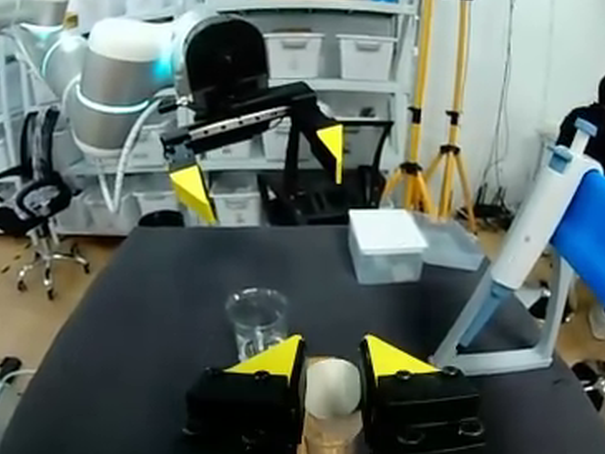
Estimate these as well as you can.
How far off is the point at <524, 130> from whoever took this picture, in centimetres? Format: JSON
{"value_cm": 217.0}
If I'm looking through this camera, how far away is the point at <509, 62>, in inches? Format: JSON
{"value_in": 76.7}
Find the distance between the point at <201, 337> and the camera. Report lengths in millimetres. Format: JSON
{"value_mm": 426}
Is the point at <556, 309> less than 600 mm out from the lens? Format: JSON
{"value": true}
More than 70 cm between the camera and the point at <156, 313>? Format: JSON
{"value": false}
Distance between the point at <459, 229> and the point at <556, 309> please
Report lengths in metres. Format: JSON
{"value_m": 0.308}
